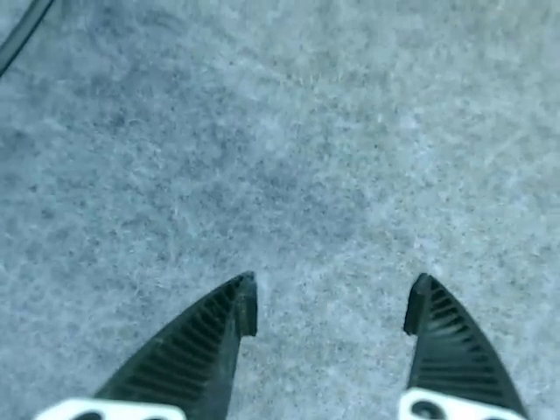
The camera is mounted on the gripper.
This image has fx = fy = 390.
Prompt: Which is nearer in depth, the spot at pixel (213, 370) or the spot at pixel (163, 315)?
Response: the spot at pixel (213, 370)

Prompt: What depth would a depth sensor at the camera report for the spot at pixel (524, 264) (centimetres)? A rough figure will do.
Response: 15 cm

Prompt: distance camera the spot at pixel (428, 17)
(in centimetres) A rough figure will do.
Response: 15 cm

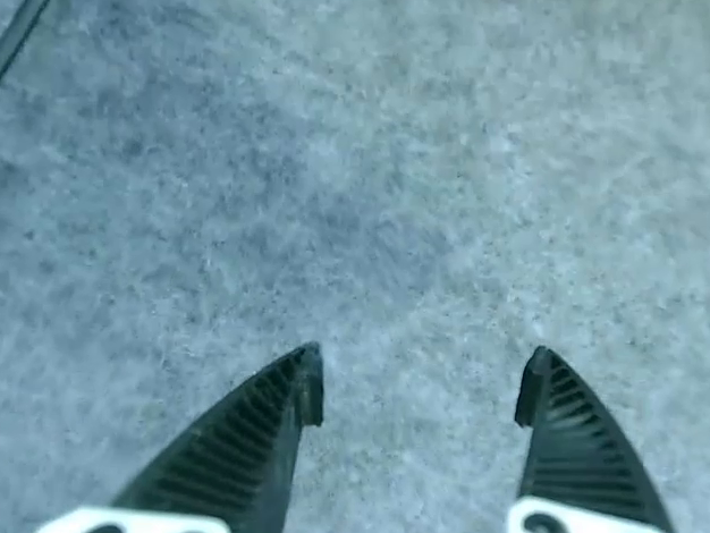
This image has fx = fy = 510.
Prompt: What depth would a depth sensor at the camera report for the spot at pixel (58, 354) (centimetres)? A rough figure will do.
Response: 15 cm

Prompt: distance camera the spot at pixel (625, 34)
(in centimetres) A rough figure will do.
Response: 16 cm

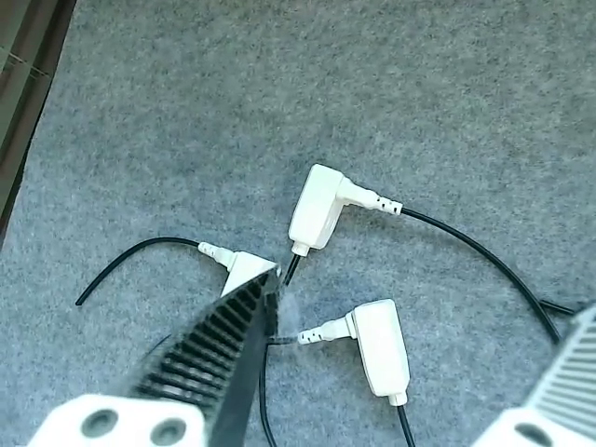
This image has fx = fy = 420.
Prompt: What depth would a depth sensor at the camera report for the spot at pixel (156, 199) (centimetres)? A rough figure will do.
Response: 32 cm

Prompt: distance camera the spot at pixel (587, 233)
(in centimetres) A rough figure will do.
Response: 23 cm

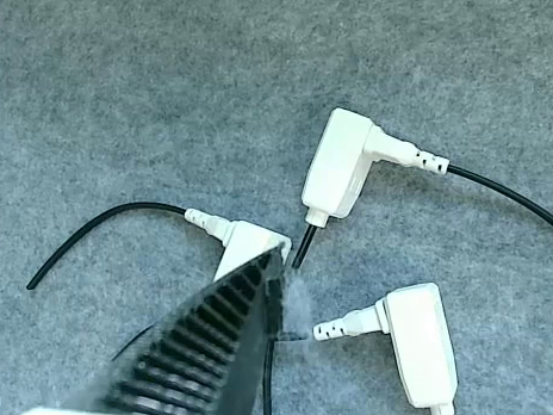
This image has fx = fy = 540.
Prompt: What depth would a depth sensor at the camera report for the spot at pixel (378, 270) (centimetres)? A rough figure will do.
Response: 26 cm

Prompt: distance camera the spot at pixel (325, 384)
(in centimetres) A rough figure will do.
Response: 27 cm

